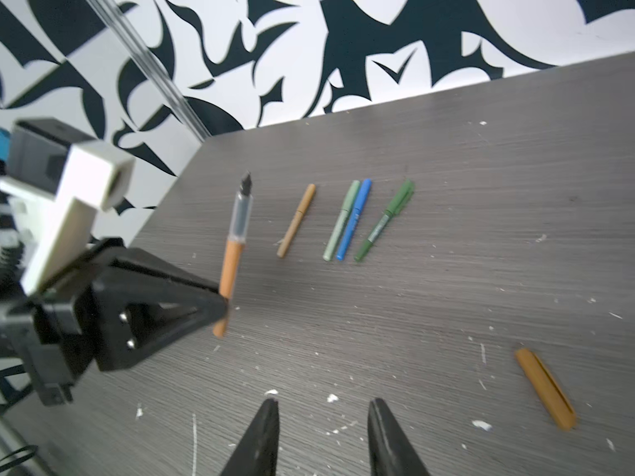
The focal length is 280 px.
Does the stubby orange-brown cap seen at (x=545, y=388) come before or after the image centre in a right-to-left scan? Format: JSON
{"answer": "before"}
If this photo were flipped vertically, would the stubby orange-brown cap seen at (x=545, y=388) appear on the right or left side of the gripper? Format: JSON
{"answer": "right"}
